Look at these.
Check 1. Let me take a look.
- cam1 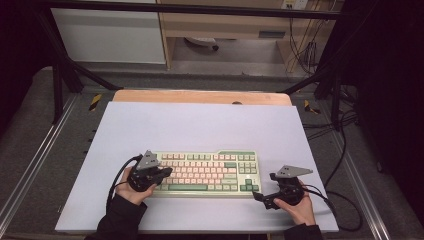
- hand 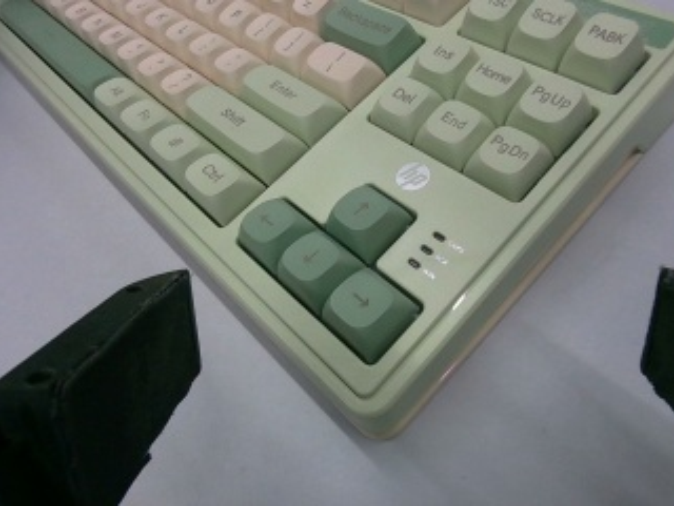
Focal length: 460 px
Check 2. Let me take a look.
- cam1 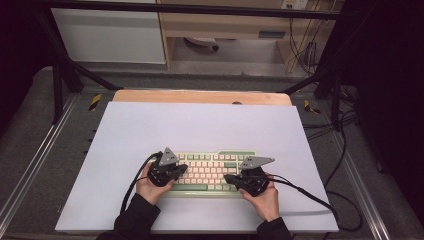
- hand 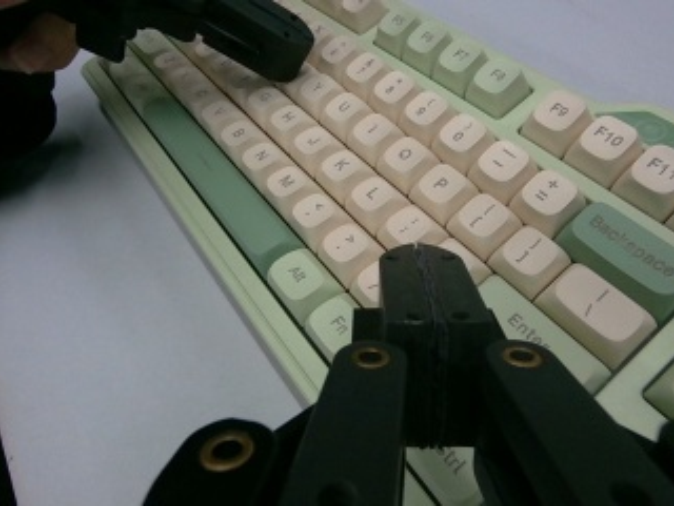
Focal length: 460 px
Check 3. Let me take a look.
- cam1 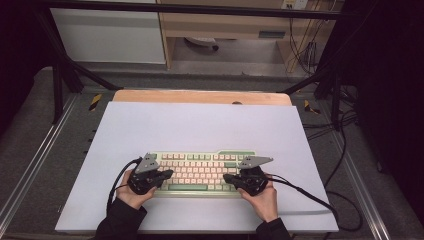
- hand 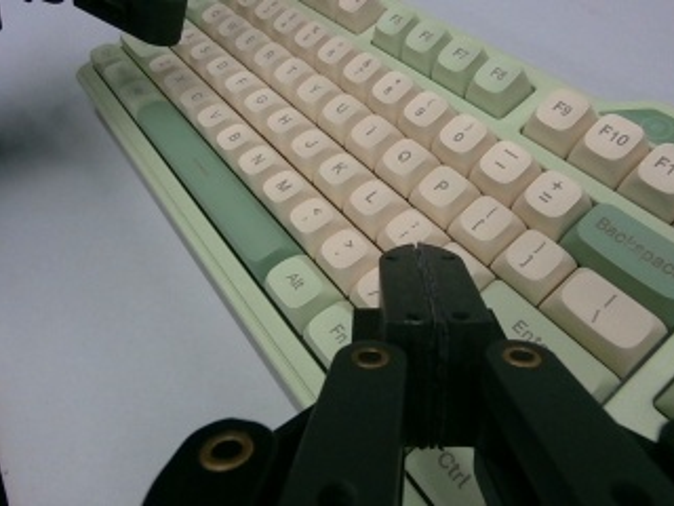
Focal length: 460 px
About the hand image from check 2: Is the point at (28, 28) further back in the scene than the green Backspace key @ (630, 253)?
yes
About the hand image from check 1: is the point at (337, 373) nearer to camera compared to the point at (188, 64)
yes
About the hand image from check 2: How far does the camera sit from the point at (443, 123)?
16.4 cm, roughly.
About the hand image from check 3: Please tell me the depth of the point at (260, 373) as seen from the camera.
The depth is 16.2 cm.
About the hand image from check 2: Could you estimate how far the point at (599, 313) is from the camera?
I'd say 11.6 cm.
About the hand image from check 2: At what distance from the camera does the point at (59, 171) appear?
It's 25.3 cm away.
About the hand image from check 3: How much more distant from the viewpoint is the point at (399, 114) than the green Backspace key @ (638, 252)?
Estimated 5.5 cm.
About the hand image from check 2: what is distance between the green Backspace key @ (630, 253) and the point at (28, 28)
It comes to 23.5 cm.
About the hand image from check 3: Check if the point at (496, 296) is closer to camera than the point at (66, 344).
yes
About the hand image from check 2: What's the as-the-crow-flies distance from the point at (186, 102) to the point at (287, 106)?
approx 5.3 cm
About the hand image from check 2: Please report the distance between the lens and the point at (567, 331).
12.0 cm or so.
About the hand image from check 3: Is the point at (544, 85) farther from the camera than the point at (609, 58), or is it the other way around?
The point at (609, 58), I'd say.
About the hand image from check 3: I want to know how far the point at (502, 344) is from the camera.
Maybe 7.0 cm.
